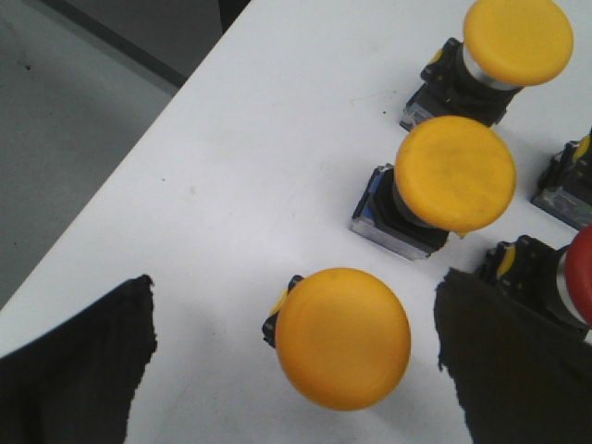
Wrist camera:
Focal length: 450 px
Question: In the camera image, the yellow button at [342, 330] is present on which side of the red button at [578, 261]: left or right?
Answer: left

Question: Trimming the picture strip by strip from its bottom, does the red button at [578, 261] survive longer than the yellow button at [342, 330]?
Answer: yes

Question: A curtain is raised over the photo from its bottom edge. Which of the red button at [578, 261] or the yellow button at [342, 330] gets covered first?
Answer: the yellow button

